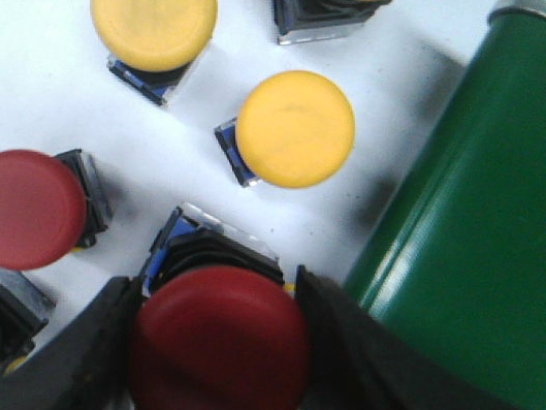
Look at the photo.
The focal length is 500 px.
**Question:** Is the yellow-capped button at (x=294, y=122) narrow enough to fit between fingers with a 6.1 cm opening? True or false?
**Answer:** True.

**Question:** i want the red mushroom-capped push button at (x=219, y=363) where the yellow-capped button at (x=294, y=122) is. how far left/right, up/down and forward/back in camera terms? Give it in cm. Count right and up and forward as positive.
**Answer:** (2.4, 5.7, 5.8)

